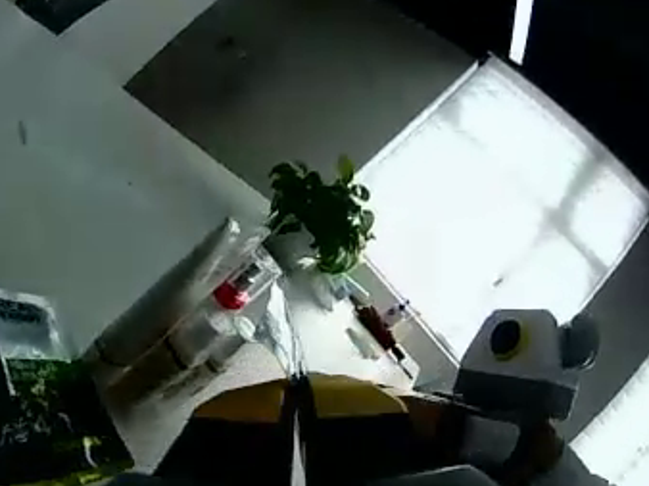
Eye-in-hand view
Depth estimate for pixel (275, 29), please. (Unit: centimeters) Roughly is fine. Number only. 315
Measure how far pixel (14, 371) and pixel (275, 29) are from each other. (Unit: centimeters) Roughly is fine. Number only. 353
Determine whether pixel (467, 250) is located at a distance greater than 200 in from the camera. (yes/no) no
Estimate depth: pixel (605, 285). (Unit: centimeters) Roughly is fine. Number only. 219
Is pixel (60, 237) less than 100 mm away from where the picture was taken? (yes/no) no
